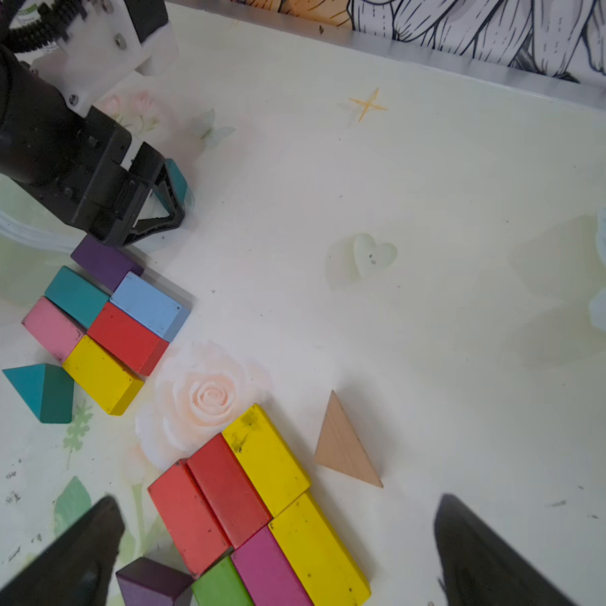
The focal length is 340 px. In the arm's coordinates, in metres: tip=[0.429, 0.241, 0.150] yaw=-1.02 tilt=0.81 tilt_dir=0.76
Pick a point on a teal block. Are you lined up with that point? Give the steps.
Teal block: pixel (41, 382)
Going straight down, the gripper lands at: (320, 469)
Error right in the picture: about -0.201 m
Error up in the picture: about 0.052 m
Picture right, in the arm's axes = (cos(yaw), sin(yaw)) = (cos(-1.02), sin(-1.02)) = (0.523, -0.852)
Picture up, in the arm's axes = (-sin(yaw), cos(yaw)) = (0.852, 0.523)
Move = error right * picture right + error up * picture up = -0.201 * (0.523, -0.852) + 0.052 * (0.852, 0.523) = (-0.061, 0.198) m
Target = tip + move = (0.429, 0.241) + (-0.061, 0.198) = (0.368, 0.439) m
Length of the move = sqrt((-0.061)^2 + 0.198^2) = 0.207 m
Lined up (within 0.02 m)? 0.207 >= 0.02, so no
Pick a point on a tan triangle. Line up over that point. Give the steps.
Tan triangle: pixel (341, 453)
Going straight down, the gripper lands at: (320, 469)
Error right in the picture: about 0.014 m
Error up in the picture: about 0.010 m
Picture right, in the arm's axes = (cos(yaw), sin(yaw)) = (cos(-1.02), sin(-1.02)) = (0.523, -0.852)
Picture up, in the arm's axes = (-sin(yaw), cos(yaw)) = (0.852, 0.523)
Move = error right * picture right + error up * picture up = 0.014 * (0.523, -0.852) + 0.010 * (0.852, 0.523) = (0.016, -0.007) m
Target = tip + move = (0.429, 0.241) + (0.016, -0.007) = (0.445, 0.234) m
Length of the move = sqrt(0.016^2 + (-0.007)^2) = 0.017 m
Lined up to begin with (within 0.02 m)? 0.017 < 0.02, so yes
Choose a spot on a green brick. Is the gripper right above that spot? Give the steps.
Green brick: pixel (216, 584)
Going straight down, the gripper lands at: (320, 469)
Error right in the picture: about -0.063 m
Error up in the picture: about -0.060 m
Picture right, in the arm's axes = (cos(yaw), sin(yaw)) = (cos(-1.02), sin(-1.02)) = (0.523, -0.852)
Picture up, in the arm's axes = (-sin(yaw), cos(yaw)) = (0.852, 0.523)
Move = error right * picture right + error up * picture up = -0.063 * (0.523, -0.852) + (-0.060) * (0.852, 0.523) = (-0.084, 0.022) m
Target = tip + move = (0.429, 0.241) + (-0.084, 0.022) = (0.345, 0.263) m
Length of the move = sqrt((-0.084)^2 + 0.022^2) = 0.087 m
Lined up (within 0.02 m)? 0.087 >= 0.02, so no
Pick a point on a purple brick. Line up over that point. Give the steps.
Purple brick: pixel (101, 259)
Going straight down, the gripper lands at: (320, 469)
Error right in the picture: about -0.177 m
Error up in the picture: about 0.147 m
Picture right, in the arm's axes = (cos(yaw), sin(yaw)) = (cos(-1.02), sin(-1.02)) = (0.523, -0.852)
Picture up, in the arm's axes = (-sin(yaw), cos(yaw)) = (0.852, 0.523)
Move = error right * picture right + error up * picture up = -0.177 * (0.523, -0.852) + 0.147 * (0.852, 0.523) = (0.033, 0.228) m
Target = tip + move = (0.429, 0.241) + (0.033, 0.228) = (0.462, 0.469) m
Length of the move = sqrt(0.033^2 + 0.228^2) = 0.230 m
Lined up to begin with (within 0.02 m)? 0.230 >= 0.02, so no
